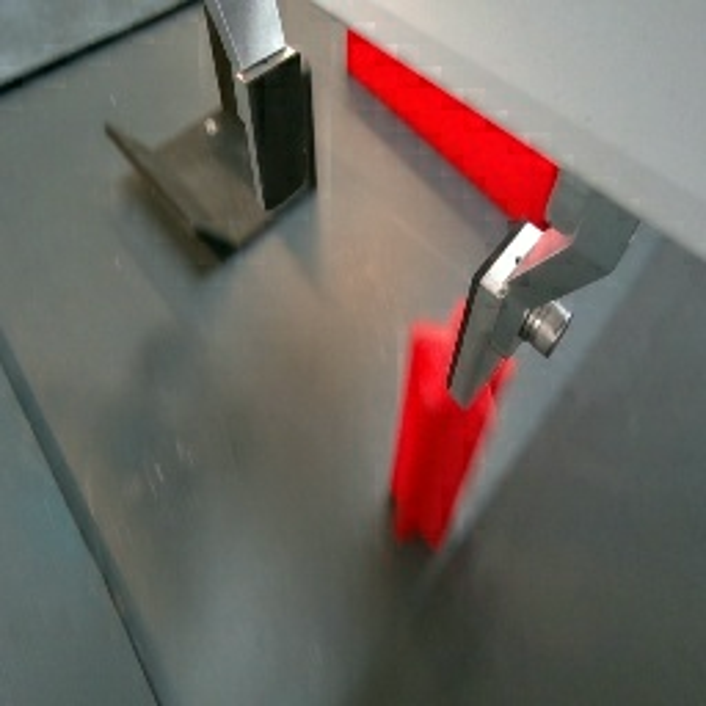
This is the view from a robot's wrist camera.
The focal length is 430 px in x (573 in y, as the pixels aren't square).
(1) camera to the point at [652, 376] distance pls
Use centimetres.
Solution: I'd estimate 20.9 cm.
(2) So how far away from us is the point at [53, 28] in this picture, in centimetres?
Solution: 42.6 cm or so.
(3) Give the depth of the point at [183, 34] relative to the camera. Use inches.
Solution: Depth: 18.0 in.
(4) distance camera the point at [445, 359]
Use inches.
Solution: Close to 5.6 in.
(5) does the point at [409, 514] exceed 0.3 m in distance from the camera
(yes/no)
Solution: No
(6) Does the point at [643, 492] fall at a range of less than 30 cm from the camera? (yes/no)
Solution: Yes
